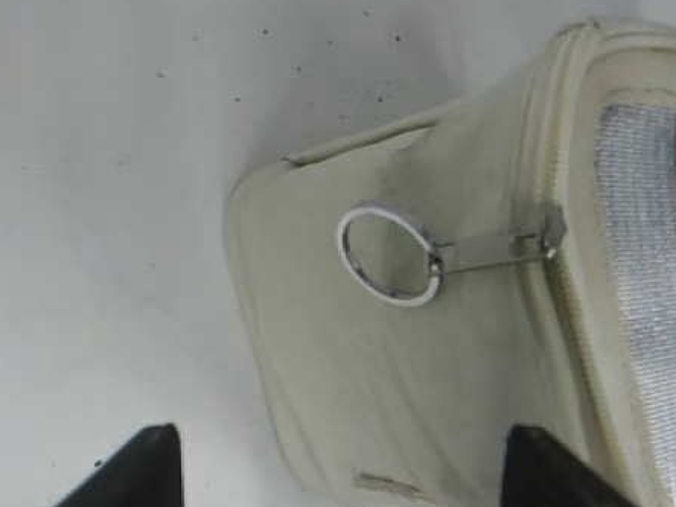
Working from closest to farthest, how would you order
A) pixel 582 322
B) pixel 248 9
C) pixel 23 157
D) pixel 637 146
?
pixel 582 322
pixel 637 146
pixel 23 157
pixel 248 9

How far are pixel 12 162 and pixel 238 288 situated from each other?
0.085m

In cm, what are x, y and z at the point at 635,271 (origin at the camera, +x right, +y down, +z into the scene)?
(6.9, 0.4, 17.5)

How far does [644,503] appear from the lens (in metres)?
0.162

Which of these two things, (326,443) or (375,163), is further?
(326,443)

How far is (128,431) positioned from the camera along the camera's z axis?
238 millimetres

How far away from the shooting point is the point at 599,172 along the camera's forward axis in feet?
0.552

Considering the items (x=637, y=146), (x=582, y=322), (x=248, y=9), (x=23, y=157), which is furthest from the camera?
(x=248, y=9)

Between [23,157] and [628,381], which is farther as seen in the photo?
[23,157]

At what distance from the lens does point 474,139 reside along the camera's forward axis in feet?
0.555

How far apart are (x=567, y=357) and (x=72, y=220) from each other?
15.5 centimetres

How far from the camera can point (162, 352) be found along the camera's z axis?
248 mm

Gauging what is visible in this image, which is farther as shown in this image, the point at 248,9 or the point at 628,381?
the point at 248,9

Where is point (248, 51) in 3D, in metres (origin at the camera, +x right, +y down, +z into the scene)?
(-0.033, -0.075, 0.279)

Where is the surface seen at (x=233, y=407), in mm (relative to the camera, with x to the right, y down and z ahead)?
(-37, 54, 262)

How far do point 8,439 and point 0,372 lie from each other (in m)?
0.020

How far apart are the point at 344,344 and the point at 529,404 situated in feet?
0.211

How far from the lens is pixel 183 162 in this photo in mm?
259

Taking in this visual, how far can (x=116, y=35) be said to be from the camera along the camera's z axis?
0.813 ft

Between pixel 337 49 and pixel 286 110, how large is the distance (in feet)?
0.125

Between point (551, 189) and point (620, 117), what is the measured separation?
0.035m

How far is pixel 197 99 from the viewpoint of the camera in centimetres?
26.4

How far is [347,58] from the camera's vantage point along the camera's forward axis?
308mm
